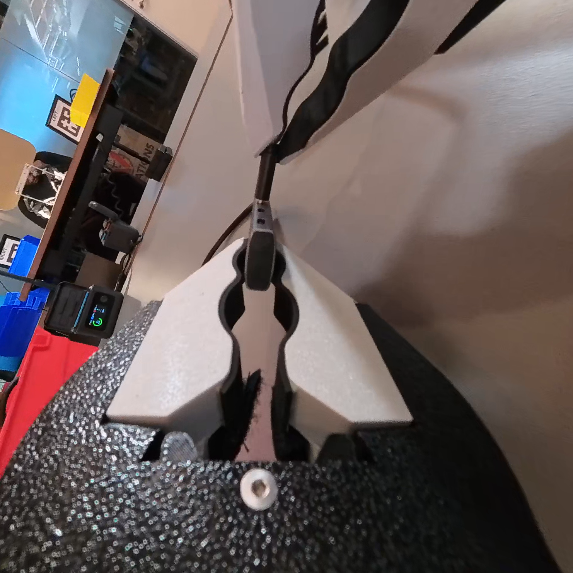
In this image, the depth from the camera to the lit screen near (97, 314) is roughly 17.7 inches.
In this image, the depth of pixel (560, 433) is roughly 3.3 inches.
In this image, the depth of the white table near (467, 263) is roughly 4.4 inches.
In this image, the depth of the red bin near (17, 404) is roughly 6.5 inches.
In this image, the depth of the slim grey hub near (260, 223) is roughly 4.3 inches.
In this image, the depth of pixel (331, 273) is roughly 6.1 inches.
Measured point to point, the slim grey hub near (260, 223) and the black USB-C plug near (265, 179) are 1.4 inches apart.
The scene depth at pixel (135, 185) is 74.1 inches.
